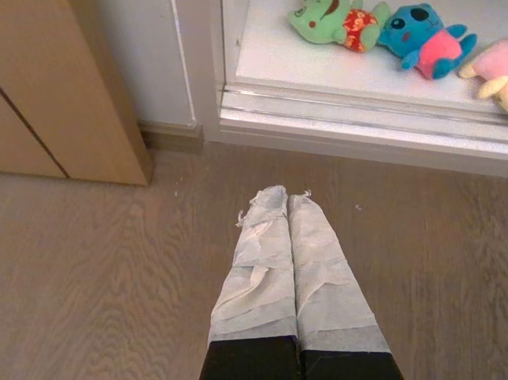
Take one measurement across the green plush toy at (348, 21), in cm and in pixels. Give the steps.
True span ~ 17.5 cm
Edges: (297, 10), (379, 29)
Span in pixels = sqrt((379 - 297)**2 + (29 - 10)**2) = 84 px
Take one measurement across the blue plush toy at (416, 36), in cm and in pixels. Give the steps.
True span ~ 17.1 cm
Edges: (388, 19), (460, 62)
Span in pixels = sqrt((460 - 388)**2 + (62 - 19)**2) = 84 px
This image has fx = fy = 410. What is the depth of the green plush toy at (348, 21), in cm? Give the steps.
Distance from the camera = focal length * true span / span in pixels = 410 * 17.5 / 84 = 85.4 cm
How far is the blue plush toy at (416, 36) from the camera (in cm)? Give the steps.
Distance from the camera = focal length * true span / span in pixels = 410 * 17.1 / 84 = 83.5 cm
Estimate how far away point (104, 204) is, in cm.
81.9
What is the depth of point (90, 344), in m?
0.711
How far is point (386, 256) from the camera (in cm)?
78.5
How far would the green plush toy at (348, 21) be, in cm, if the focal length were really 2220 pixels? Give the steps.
Distance from the camera = focal length * true span / span in pixels = 2220 * 17.5 / 84 = 462.5 cm
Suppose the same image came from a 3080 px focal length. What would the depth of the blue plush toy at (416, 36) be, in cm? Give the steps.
Distance from the camera = focal length * true span / span in pixels = 3080 * 17.1 / 84 = 627.0 cm
